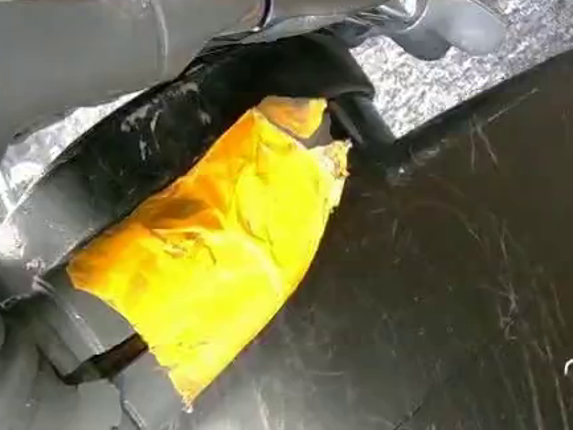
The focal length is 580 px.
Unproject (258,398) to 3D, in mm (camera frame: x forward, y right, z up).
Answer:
(106, -5, -34)

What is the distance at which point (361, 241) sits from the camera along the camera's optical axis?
115 millimetres

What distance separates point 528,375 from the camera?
119 mm

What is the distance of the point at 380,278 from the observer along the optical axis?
4.52 inches

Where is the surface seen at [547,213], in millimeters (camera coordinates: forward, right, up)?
(132, 63, 0)

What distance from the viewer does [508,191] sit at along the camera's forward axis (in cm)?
13.0

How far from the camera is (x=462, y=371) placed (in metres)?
0.12

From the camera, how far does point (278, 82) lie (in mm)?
122

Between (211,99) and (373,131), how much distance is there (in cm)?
3.6

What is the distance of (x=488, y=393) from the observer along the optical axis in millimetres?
116

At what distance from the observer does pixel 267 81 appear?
0.12 m

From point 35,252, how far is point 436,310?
82 millimetres

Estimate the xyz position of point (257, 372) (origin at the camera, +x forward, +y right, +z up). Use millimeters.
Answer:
(107, -5, -29)

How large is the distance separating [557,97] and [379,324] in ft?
0.27

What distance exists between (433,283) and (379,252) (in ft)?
0.04

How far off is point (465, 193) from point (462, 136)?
0.01m

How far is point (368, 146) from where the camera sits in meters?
0.12

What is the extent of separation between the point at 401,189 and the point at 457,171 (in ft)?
0.05
